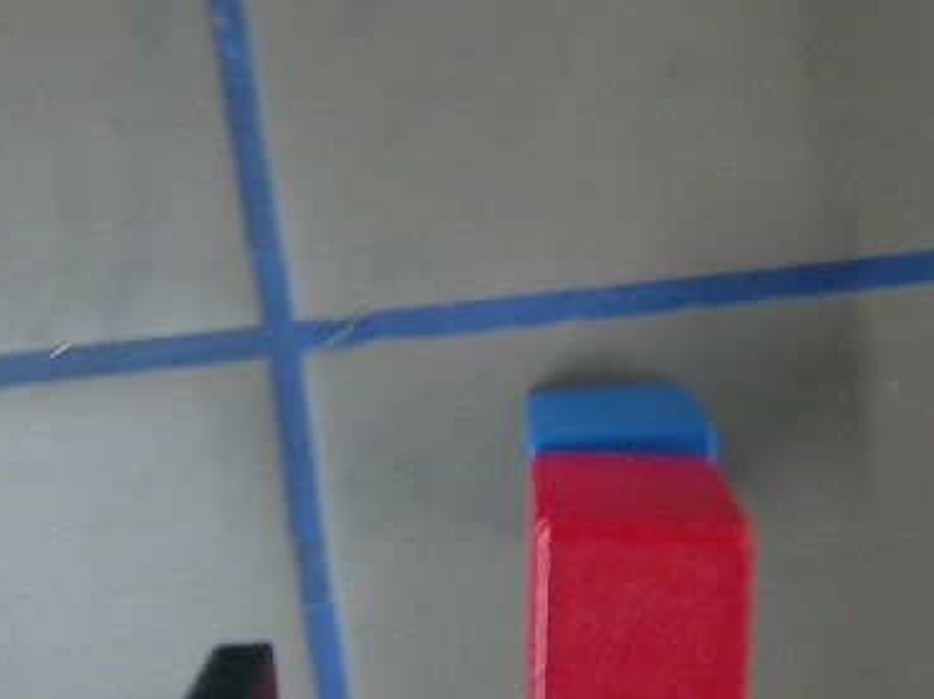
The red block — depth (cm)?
Roughly 25.9 cm
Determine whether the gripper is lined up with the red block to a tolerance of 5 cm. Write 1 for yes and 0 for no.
1
